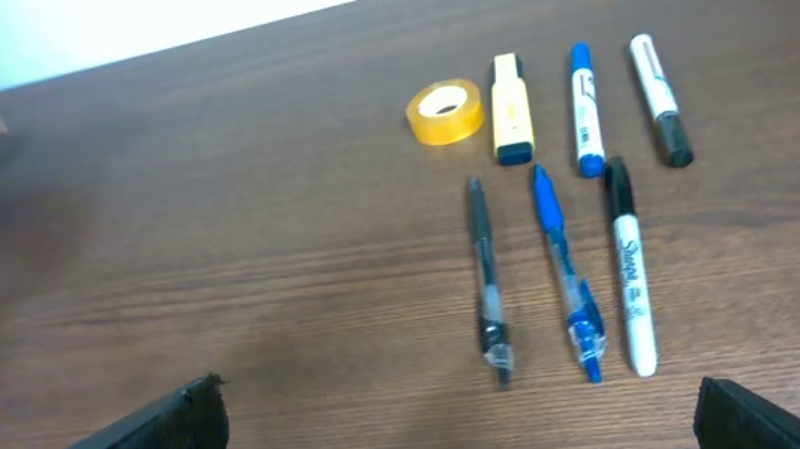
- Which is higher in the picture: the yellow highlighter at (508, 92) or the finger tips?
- The yellow highlighter at (508, 92)
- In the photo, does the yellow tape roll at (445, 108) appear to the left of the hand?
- Yes
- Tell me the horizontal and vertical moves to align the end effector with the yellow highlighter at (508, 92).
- 3 cm right, 1 cm up
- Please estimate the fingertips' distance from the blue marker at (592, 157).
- 23 cm
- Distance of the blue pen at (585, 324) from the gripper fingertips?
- 15 cm
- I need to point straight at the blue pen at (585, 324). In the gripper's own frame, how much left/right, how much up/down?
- 6 cm right, 7 cm down
